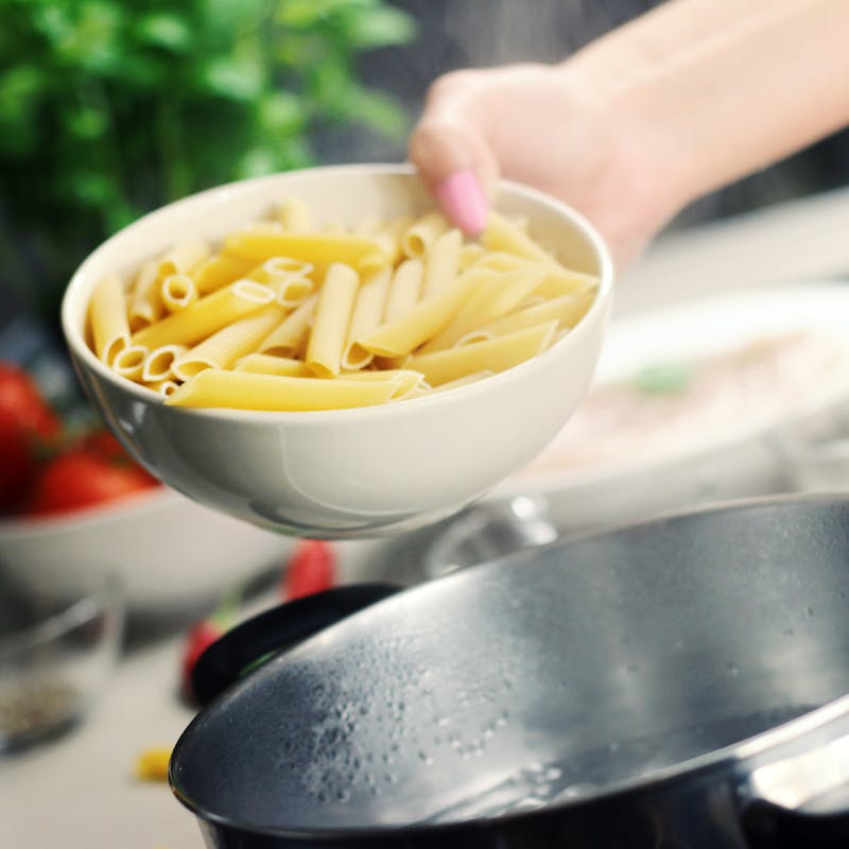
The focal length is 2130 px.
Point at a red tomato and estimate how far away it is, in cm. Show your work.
Position in the image: (84, 483)
Edge pixels: (32, 491), (154, 478)
Span in the image = √((154 − 32)² + (491 − 478)²) = 123 px
True span ≈ 5.0 cm
Distance from the camera = focal length × true span / span in the image = 2130 × 5.0 / 123 = 86.6 cm
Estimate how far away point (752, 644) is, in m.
0.563
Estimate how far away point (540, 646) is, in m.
0.567
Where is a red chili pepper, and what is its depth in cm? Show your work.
Position in the image: (309, 569)
Edge pixels: (288, 600), (328, 542)
Span in the image = √((328 − 288)² + (600 − 542)²) = 70 px
True span ≈ 2.7 cm
Distance from the camera = focal length × true span / span in the image = 2130 × 2.7 / 70 = 82.2 cm
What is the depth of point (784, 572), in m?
0.558
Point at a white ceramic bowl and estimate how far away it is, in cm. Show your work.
Position in the image: (343, 442)
Edge pixels: (84, 382), (589, 378)
Span in the image = √((589 − 84)² + (382 − 378)²) = 505 px
True span ≈ 12.7 cm
Distance from the camera = focal length × true span / span in the image = 2130 × 12.7 / 505 = 53.6 cm
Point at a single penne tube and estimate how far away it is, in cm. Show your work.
Position in the image: (278, 392)
Edge pixels: (168, 396), (393, 392)
Span in the image = √((393 − 168)² + (396 − 392)²) = 225 px
True span ≈ 5.6 cm
Distance from the camera = focal length × true span / span in the image = 2130 × 5.6 / 225 = 53.0 cm
